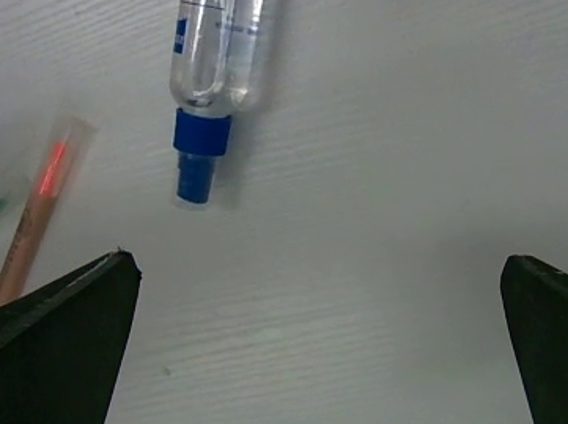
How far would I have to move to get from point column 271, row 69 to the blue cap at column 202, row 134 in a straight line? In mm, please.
41 mm
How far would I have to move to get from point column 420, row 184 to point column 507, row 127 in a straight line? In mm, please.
41 mm
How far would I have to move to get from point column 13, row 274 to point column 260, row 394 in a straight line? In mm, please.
136 mm
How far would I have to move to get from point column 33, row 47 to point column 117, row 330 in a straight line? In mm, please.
193 mm
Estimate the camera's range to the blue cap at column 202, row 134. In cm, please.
24.8 cm
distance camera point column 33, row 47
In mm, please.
285 mm
